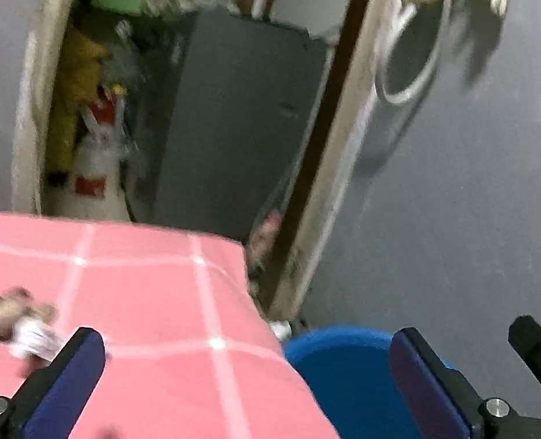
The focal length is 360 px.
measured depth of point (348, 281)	39 inches
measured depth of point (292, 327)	42 inches
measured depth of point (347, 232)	39 inches
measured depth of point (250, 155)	47 inches
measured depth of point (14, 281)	8 inches
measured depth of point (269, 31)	40 inches
